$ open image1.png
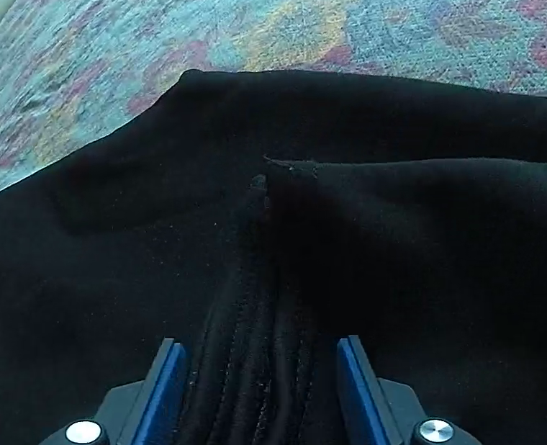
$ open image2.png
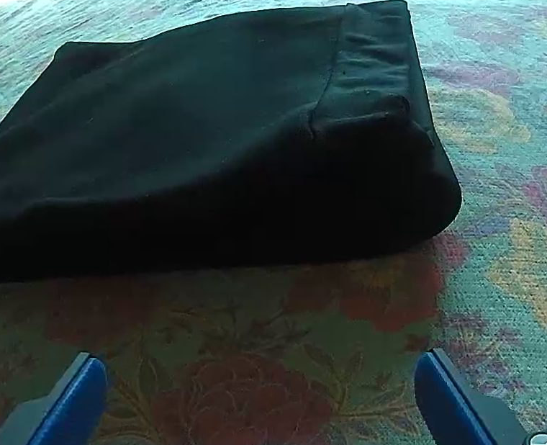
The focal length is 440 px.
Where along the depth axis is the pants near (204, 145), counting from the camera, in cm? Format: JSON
{"answer_cm": 20.2}

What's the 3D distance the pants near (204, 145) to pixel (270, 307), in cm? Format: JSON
{"answer_cm": 7.9}

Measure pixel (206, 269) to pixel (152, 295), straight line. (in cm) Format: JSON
{"answer_cm": 2.9}

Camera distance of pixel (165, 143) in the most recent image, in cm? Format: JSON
{"answer_cm": 21.1}

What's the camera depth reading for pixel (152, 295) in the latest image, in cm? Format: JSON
{"answer_cm": 20.9}

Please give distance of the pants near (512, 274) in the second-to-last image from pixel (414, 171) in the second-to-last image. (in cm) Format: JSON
{"answer_cm": 4.3}

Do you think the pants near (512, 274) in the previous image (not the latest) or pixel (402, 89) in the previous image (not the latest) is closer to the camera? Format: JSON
{"answer": "pants near (512, 274) in the previous image (not the latest)"}

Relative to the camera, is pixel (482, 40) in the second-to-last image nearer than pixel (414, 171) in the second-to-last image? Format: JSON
{"answer": false}

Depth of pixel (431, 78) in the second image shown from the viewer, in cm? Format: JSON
{"answer_cm": 30.6}

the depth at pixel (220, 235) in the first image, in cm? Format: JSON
{"answer_cm": 18.4}

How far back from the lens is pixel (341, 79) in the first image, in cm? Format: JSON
{"answer_cm": 18.2}

